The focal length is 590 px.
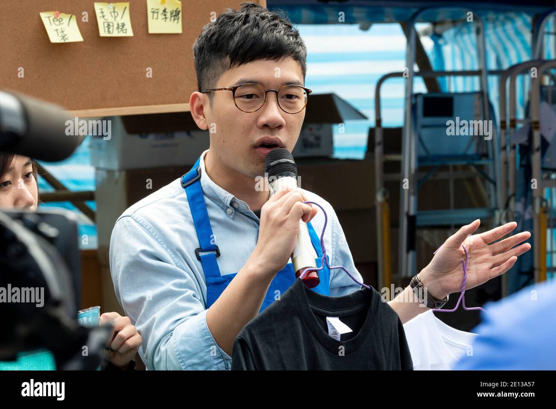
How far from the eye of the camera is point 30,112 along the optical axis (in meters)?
0.50

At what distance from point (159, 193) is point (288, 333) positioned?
0.44 metres

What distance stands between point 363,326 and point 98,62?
1025mm

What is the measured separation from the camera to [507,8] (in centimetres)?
315

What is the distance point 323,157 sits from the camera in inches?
121

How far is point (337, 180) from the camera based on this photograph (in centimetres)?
293

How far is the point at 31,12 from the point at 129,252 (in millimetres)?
803

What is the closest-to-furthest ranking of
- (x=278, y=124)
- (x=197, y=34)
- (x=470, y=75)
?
(x=278, y=124) → (x=197, y=34) → (x=470, y=75)

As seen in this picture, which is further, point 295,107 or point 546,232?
point 546,232

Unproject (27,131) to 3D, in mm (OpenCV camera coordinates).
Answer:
(-208, -60, 492)

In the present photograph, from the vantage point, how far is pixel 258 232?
1.14m

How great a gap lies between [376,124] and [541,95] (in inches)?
31.5

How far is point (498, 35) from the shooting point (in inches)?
136

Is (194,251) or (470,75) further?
(470,75)

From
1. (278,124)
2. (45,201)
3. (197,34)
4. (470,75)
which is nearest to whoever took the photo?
(278,124)

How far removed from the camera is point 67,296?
46 cm

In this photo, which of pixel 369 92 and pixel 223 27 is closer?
pixel 223 27

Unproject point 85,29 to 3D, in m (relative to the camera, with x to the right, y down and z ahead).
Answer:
(-0.50, -0.45, 1.53)

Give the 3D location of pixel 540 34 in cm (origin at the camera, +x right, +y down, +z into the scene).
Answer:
(139, -90, 313)

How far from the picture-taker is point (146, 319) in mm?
1037

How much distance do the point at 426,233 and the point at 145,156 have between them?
70.4 inches

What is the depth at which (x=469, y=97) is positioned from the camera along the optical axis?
3070 mm

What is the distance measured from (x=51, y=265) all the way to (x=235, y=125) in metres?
0.65
